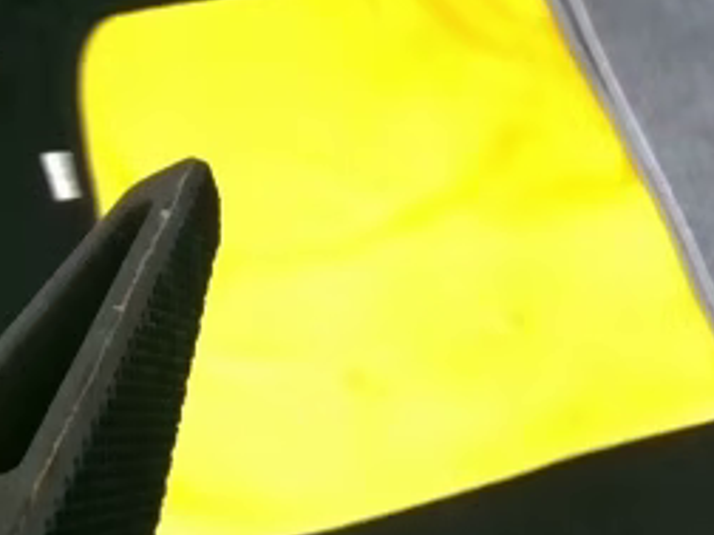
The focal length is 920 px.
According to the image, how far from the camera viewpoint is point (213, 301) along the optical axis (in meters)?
0.435

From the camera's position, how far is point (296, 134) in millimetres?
461

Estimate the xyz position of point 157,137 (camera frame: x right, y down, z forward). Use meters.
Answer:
(-0.095, -0.063, 0.460)

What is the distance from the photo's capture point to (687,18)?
19.00 inches

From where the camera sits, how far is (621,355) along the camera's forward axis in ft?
1.383

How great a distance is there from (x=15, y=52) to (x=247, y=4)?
0.116m

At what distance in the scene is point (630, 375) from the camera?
41.8cm

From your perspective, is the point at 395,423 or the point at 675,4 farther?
the point at 675,4

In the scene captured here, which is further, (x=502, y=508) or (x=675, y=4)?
(x=675, y=4)

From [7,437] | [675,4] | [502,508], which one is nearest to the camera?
[7,437]

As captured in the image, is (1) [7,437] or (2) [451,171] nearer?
(1) [7,437]

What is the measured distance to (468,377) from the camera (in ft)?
1.377

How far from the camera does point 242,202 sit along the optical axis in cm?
45.1

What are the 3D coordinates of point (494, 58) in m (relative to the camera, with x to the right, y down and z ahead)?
(0.072, -0.108, 0.472)

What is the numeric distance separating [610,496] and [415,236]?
0.154 meters

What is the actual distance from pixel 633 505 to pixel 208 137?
0.269 m

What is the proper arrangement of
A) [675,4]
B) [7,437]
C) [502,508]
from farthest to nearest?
[675,4] → [502,508] → [7,437]

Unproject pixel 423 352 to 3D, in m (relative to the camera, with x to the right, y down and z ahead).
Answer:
(0.032, 0.040, 0.425)

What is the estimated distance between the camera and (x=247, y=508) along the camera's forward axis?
40.6 cm

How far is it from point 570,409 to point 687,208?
12.1cm

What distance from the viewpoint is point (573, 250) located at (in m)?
0.439

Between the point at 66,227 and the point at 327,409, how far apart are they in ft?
0.488

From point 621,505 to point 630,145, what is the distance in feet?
0.587
